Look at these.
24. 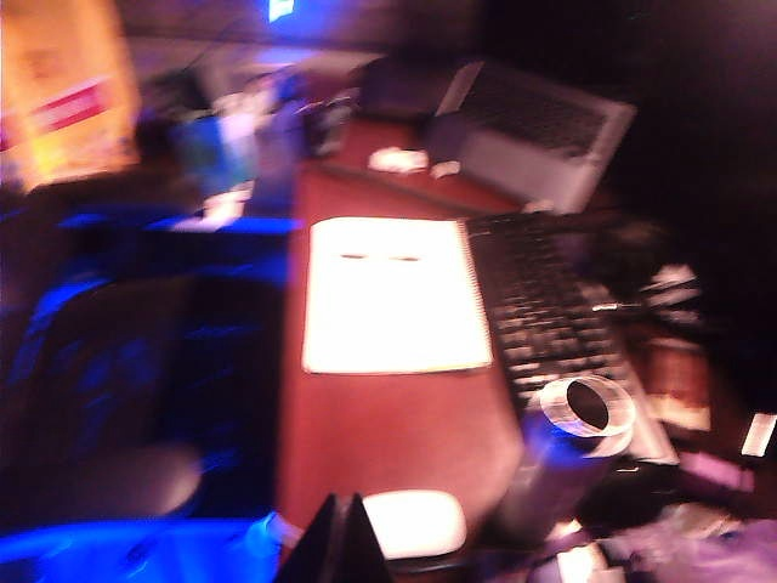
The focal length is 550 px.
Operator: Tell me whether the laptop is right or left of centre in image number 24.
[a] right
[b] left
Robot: a
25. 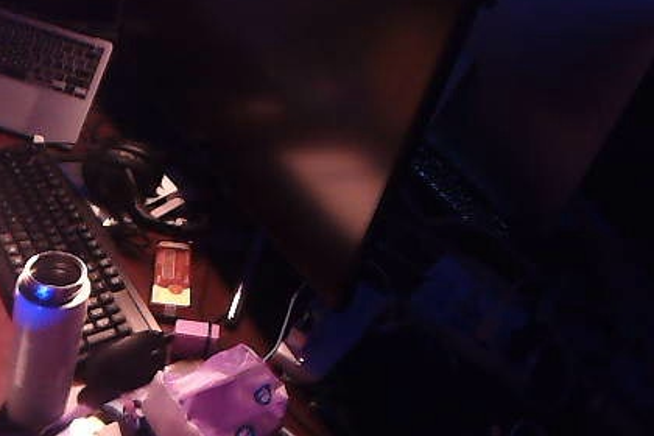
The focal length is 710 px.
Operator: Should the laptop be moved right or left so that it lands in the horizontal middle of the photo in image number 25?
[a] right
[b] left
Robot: a
